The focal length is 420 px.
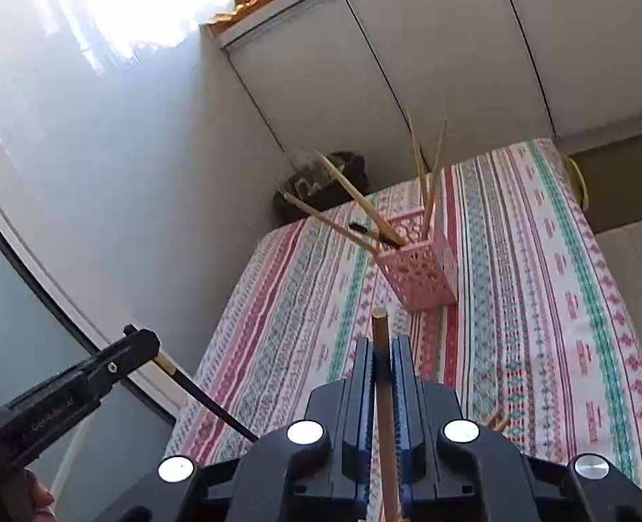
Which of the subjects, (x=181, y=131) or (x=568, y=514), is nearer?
(x=568, y=514)

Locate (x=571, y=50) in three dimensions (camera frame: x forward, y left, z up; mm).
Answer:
(855, -646, 567)

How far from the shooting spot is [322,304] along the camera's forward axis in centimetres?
61.6

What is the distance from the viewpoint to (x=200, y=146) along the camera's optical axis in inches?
38.03

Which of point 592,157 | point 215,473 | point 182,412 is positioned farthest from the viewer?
point 592,157

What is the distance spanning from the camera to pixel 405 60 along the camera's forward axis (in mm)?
1014

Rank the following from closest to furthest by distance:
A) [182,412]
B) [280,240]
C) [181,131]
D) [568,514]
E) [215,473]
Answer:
[568,514], [215,473], [182,412], [280,240], [181,131]

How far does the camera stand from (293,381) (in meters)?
0.524

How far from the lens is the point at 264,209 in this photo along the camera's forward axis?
1.138 metres

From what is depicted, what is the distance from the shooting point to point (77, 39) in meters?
0.669

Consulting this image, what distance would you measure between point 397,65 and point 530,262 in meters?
0.784

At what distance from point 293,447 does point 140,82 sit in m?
0.957

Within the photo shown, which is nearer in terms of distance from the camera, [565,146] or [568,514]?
[568,514]

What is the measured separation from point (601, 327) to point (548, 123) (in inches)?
35.45

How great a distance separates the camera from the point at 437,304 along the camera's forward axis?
49.0 cm

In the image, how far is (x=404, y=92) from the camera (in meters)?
1.074

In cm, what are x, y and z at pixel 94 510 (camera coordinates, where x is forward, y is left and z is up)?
(41.7, 31.3, -32.4)

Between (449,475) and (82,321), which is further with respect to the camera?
(82,321)

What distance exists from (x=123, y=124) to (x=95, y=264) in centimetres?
30.6

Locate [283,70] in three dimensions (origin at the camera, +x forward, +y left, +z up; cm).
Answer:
(111.7, 12.3, 54.7)

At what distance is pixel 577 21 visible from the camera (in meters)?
0.798

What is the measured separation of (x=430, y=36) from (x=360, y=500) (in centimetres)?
112.1
